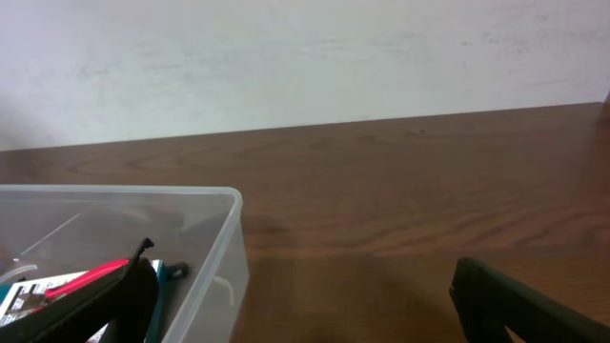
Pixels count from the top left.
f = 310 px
### What is the depth gap between the gripper fingertips and the container at <74, 227>, along the approach direction only?
About 0.208 metres.

### Do you need to move left to be aligned with the container at <74, 227>? Return a boolean.
True

